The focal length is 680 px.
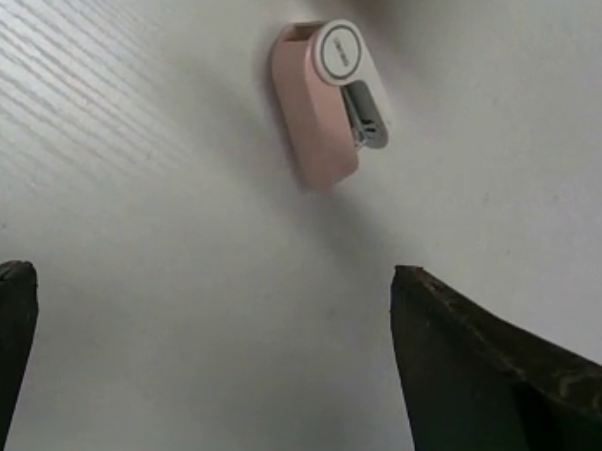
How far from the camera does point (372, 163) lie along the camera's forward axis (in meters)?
0.326

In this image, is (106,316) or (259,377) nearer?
(106,316)

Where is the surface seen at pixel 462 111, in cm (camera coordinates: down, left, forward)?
(-6.0, -8.3, 36.3)

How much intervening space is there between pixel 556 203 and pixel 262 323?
227 mm

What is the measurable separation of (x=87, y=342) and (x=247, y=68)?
0.123m

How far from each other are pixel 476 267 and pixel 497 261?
2.0cm

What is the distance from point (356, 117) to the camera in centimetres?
29.0

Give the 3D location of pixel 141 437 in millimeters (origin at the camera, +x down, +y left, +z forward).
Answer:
(85, 64, 269)

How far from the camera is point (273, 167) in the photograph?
0.948ft

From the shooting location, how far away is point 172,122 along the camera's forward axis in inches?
10.02

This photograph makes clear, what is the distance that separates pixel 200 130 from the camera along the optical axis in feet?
0.864

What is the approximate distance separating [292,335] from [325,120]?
0.101 metres

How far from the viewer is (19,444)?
0.777 feet

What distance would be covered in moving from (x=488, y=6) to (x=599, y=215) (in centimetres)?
18.2

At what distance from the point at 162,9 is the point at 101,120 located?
47 mm

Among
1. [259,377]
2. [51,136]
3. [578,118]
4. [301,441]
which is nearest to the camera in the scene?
[51,136]

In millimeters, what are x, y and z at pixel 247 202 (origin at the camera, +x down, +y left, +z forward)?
(-10, 23, 283)

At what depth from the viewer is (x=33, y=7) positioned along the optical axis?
21.4 cm

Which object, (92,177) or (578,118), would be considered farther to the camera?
(578,118)

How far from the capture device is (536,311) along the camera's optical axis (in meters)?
0.440

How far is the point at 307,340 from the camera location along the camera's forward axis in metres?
0.319

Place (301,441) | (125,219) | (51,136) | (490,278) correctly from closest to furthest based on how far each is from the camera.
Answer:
1. (51,136)
2. (125,219)
3. (301,441)
4. (490,278)
